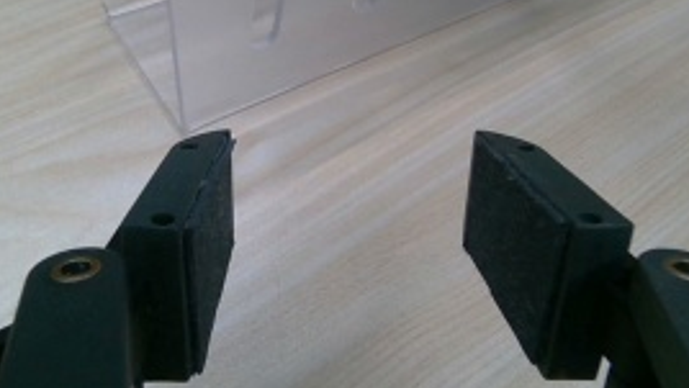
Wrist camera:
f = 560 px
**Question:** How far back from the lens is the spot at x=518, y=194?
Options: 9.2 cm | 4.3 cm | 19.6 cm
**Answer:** 9.2 cm

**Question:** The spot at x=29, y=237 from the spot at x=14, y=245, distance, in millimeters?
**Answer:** 4 mm

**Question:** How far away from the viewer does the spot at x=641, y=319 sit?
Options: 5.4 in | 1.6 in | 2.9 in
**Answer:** 2.9 in

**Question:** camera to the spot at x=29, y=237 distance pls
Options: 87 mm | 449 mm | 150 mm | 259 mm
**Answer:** 150 mm

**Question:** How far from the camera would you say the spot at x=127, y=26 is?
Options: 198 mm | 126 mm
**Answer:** 198 mm

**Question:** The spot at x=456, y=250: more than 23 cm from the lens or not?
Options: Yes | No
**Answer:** No

